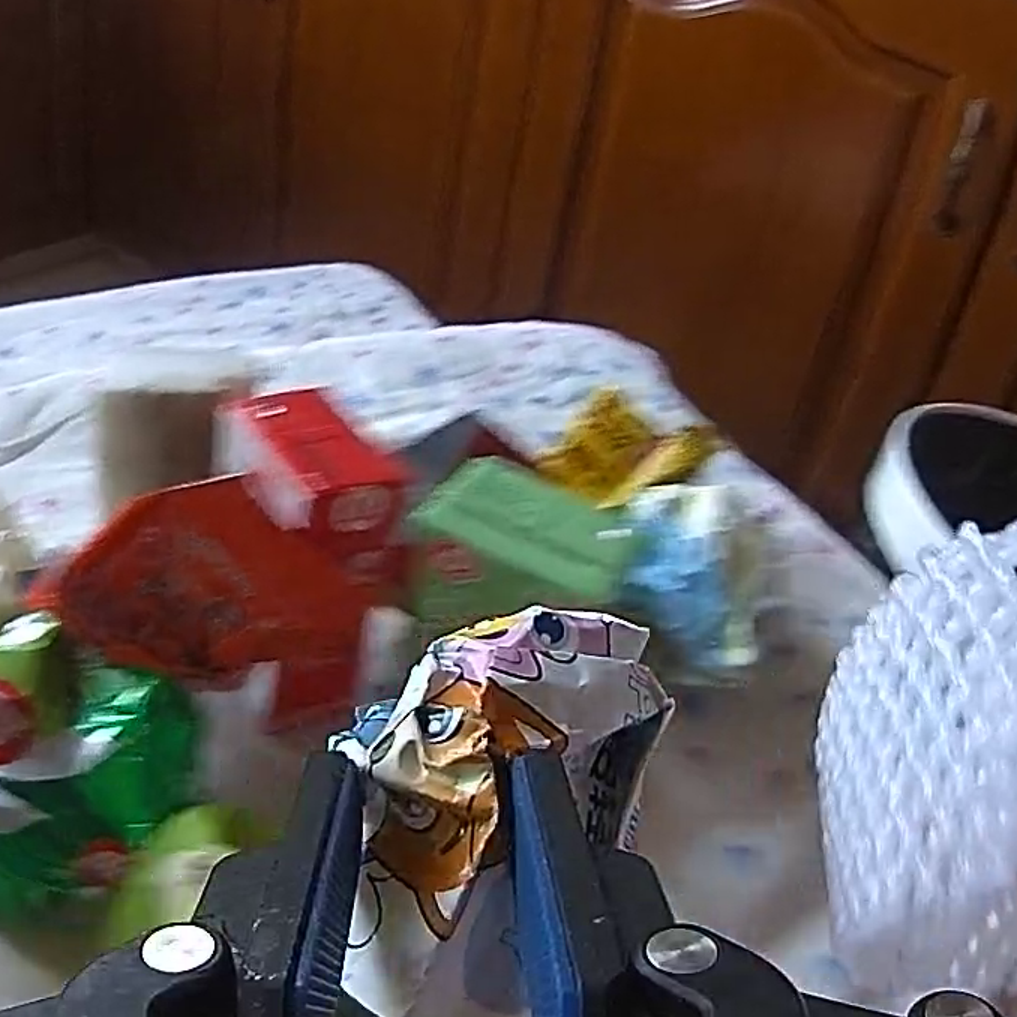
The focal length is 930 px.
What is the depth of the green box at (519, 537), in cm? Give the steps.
Physical size ≈ 4.9 cm
Edges: (412, 552), (623, 523)
Apparent size = √((623 − 412)² + (552 − 523)²) = 213 px
Depth = focal length × physical size ÷ apparent size = 930 × 4.9 ÷ 213 = 21.4 cm
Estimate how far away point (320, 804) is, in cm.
10.1
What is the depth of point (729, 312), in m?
0.762
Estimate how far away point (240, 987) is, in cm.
7.4
